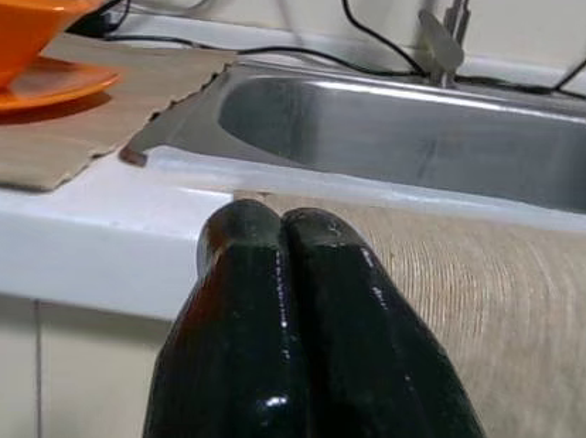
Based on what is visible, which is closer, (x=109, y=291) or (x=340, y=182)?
(x=109, y=291)

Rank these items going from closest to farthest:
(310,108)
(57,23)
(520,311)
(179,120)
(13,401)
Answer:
(520,311) → (13,401) → (57,23) → (179,120) → (310,108)

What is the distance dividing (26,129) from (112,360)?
0.122 meters

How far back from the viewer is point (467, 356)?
0.193 metres

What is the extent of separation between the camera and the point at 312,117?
62.7 centimetres

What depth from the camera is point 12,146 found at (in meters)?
0.238

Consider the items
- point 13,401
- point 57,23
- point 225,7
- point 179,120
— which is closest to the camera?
point 13,401

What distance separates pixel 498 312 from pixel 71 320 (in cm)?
15.4

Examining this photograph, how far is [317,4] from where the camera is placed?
695 mm

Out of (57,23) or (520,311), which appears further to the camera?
(57,23)

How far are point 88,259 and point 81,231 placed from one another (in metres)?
0.011

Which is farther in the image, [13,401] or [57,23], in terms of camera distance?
[57,23]

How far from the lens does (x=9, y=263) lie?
0.198 metres

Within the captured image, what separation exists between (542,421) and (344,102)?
0.472 m

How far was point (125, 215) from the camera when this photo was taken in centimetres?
20.2

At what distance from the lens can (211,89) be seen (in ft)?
1.484

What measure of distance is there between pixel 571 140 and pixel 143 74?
0.464m

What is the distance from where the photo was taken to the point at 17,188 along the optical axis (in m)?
0.204

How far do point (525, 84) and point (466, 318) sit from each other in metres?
0.612

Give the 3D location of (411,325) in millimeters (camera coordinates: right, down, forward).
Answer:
(14, 12, 70)

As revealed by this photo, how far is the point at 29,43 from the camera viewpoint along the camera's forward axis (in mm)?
292

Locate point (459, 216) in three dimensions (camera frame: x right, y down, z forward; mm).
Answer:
(65, -1, 233)

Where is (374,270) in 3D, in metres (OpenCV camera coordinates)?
(0.010, 0.007, 0.076)
